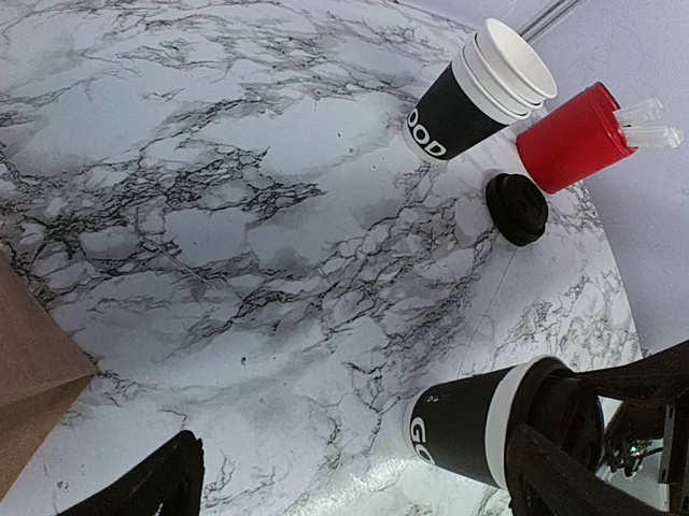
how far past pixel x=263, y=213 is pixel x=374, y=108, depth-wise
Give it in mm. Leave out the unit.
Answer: 92
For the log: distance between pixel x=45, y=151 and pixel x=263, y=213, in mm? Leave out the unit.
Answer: 172
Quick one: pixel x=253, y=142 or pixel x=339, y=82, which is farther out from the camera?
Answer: pixel x=339, y=82
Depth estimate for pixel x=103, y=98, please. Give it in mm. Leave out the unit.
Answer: 215
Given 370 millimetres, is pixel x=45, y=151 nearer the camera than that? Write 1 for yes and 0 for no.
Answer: 1
